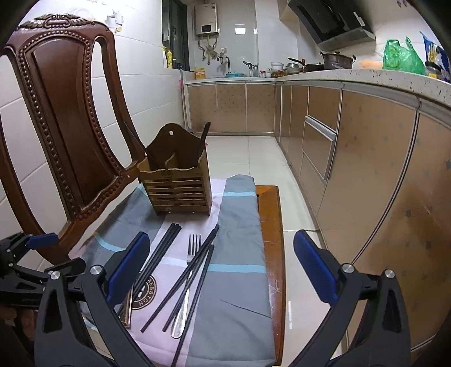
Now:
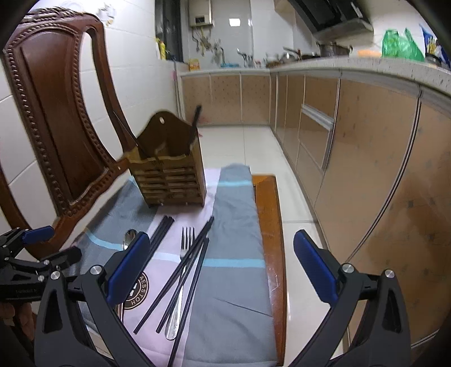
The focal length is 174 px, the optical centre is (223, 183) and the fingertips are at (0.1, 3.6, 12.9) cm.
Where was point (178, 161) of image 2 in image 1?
[186, 172]
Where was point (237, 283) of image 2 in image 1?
[240, 287]
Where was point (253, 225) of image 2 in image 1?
[256, 233]
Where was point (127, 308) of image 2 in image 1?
[135, 308]
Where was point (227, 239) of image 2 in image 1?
[231, 246]
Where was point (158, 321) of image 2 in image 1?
[164, 320]
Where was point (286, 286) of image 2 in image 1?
[285, 290]
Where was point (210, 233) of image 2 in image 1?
[216, 240]
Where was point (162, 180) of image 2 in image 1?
[170, 189]
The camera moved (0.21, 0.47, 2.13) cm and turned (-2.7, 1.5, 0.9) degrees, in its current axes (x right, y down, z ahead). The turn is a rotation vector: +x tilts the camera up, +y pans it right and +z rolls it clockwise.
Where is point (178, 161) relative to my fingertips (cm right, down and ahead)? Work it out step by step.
In image 1: (186, 172)
Lens distortion: small
Corrected for the turn = (186, 172) rotated by (2.7, -1.5, -0.9) degrees = (181, 164)
Shift in x = 181 - 178 = 3 px, too small to triangulate
Depth by eye ≈ 30.8 cm
Right of the camera ≈ -8.2 cm
Down from the camera ≈ -4.0 cm
From the fingertips = (right, down, depth) - fingertips = (-8.2, -4.0, 30.8) - (0.1, 3.6, 12.9) = (-8.3, -7.6, 17.9) cm
Between the fingers? no
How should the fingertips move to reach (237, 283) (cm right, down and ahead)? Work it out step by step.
In image 1: (240, 287)
Lens distortion: too large to triangulate
Depth by eye ≈ 21.9 cm
Right of the camera ≈ 2.0 cm
Down from the camera ≈ 14.3 cm
From the fingertips = (right, down, depth) - fingertips = (2.0, 14.3, 21.9) - (0.1, 3.6, 12.9) = (1.9, 10.7, 9.0) cm
Between the fingers? no
